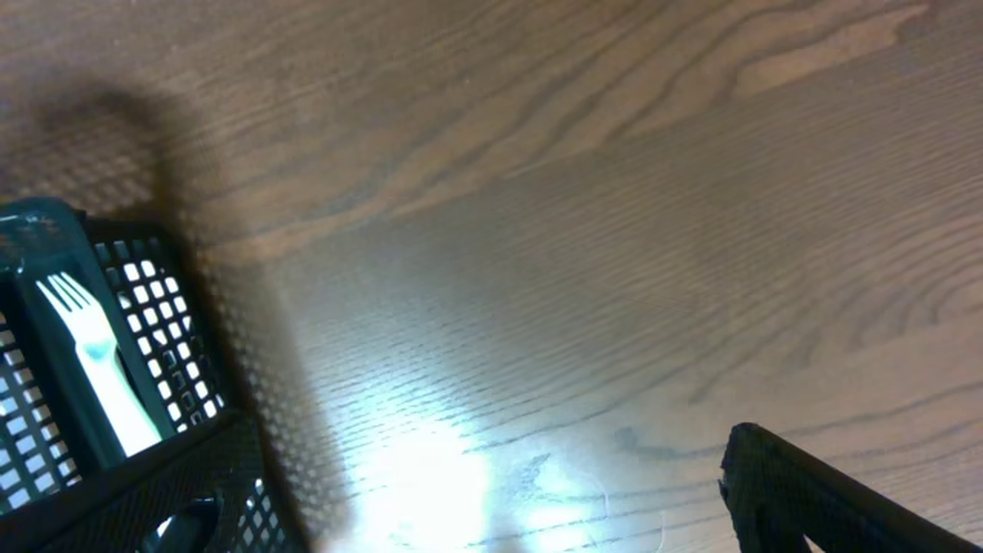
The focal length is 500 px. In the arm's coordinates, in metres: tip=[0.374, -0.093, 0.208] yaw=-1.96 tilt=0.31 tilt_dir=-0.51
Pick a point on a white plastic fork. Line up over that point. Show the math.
White plastic fork: at (80, 312)
Going straight down, the gripper lands at: (475, 285)
Error right in the picture ≈ -0.235 m
Error up in the picture ≈ -0.013 m
Picture right, in the arm's axes = (cos(yaw), sin(yaw)) = (cos(-1.96), sin(-1.96)) = (-0.379, -0.925)
Picture up, in the arm's axes = (-sin(yaw), cos(yaw)) = (0.925, -0.379)
Move = error right × picture right + error up × picture up = -0.235 × (-0.379, -0.925) + (-0.013) × (0.925, -0.379) = (0.077, 0.222) m
New position = tip + move = (0.374, -0.093) + (0.077, 0.222) = (0.451, 0.129) m
Length of the move = √(0.077² + 0.222²) = 0.235 m
Lined up already (within 0.02 m)? 0.235 ≥ 0.02, so no
